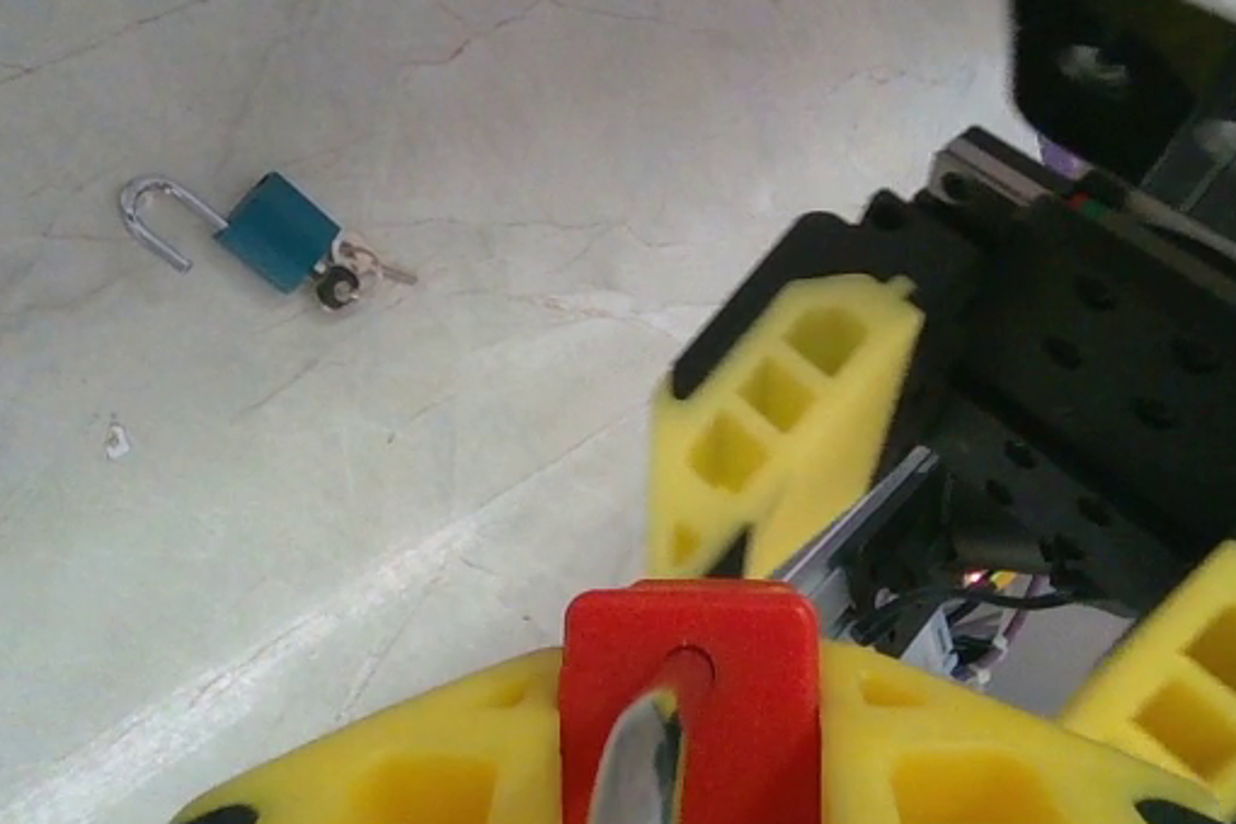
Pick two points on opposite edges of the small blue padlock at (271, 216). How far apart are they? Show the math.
Actual span ≈ 2.8 cm
Edges: (258, 272), (282, 176)
Apparent span = √((282 - 258)² + (272 - 176)²) = 99 px
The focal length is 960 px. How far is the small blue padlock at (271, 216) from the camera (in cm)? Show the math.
Distance from the camera = focal length · actual span / apparent span = 960 · 2.8 / 99 = 27.2 cm
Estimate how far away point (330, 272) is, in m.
0.275
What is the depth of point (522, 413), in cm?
33.0
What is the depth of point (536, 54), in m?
0.341
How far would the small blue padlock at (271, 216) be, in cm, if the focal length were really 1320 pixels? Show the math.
Distance from the camera = focal length · actual span / apparent span = 1320 · 2.8 / 99 = 37.3 cm
